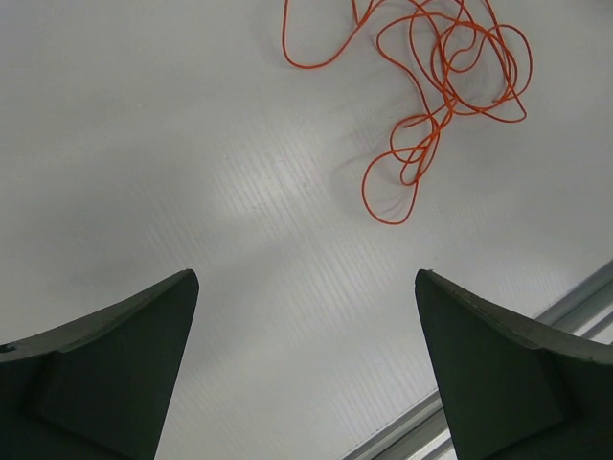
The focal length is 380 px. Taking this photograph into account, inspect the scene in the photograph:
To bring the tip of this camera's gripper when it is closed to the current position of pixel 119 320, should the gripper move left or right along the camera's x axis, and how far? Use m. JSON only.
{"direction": "left", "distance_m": 0.046}

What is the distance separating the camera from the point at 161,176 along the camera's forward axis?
0.25m

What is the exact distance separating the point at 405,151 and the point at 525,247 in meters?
0.15

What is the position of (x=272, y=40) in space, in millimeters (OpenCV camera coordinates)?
(-25, -137, 261)

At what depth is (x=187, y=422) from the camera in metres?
0.27

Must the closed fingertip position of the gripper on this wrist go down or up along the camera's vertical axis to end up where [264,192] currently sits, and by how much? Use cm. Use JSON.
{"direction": "up", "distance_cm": 4.8}

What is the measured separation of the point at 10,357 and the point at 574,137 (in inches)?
16.72

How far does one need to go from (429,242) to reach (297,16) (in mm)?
200

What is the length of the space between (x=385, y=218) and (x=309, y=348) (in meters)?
0.12

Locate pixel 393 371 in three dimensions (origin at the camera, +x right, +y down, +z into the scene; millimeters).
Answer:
(70, 113, 312)

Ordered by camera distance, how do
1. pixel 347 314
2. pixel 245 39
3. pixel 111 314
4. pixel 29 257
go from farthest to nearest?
pixel 347 314 > pixel 245 39 > pixel 29 257 > pixel 111 314

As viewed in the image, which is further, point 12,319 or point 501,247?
point 501,247

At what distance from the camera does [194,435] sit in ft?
0.89

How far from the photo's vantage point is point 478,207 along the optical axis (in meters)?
0.32

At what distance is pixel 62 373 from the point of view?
2.76 inches

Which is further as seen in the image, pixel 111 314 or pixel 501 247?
pixel 501 247

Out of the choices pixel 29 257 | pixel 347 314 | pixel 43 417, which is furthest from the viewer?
pixel 347 314

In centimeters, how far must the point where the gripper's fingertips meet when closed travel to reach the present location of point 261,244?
12.7

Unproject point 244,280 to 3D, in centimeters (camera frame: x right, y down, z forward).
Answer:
(-4.6, 3.2, 27.0)

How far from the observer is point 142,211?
24.7 centimetres

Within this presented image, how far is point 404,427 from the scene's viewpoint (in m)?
0.32

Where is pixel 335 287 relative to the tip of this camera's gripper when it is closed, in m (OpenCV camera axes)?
(0.022, 0.022, 0.142)

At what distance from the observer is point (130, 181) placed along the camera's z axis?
0.24m

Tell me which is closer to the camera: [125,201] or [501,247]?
[125,201]

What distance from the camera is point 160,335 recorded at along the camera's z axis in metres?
0.12

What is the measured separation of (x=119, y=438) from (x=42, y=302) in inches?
7.46

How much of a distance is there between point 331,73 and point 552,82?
0.21 m
